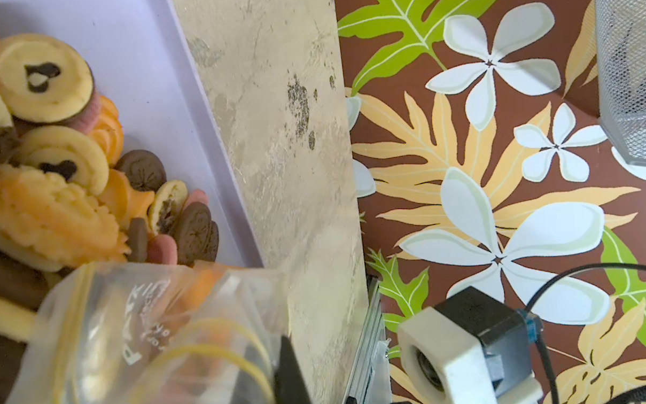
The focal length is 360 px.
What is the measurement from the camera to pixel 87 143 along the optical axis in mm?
109

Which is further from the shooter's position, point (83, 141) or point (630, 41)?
point (630, 41)

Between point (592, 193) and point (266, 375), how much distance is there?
1.820ft

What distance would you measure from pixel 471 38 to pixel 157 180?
1.464 feet

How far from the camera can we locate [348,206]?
0.514 meters

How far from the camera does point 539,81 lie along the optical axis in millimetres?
471

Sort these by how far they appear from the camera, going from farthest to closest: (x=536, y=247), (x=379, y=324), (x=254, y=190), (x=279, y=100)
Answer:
(x=379, y=324) > (x=536, y=247) > (x=279, y=100) > (x=254, y=190)

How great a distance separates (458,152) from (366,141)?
130 mm

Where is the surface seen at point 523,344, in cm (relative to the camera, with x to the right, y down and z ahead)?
(8.0, 5.3, 17.1)

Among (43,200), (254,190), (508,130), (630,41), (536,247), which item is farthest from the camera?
(536,247)

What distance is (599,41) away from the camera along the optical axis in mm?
399

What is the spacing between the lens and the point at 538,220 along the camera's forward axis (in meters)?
0.551

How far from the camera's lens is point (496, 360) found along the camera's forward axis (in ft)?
0.549

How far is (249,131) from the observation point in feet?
0.859

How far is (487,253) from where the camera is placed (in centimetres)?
59.9

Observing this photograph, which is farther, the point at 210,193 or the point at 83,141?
the point at 210,193

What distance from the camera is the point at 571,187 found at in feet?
1.699

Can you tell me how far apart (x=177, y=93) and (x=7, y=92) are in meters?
0.093

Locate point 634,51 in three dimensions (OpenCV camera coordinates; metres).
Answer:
(0.332, -0.157, 0.431)

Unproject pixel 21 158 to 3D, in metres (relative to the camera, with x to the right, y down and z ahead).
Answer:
(-0.092, -0.012, 0.096)

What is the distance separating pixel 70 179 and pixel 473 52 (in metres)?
0.491

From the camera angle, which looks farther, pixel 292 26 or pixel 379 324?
pixel 379 324

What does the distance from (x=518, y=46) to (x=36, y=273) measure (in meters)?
0.523
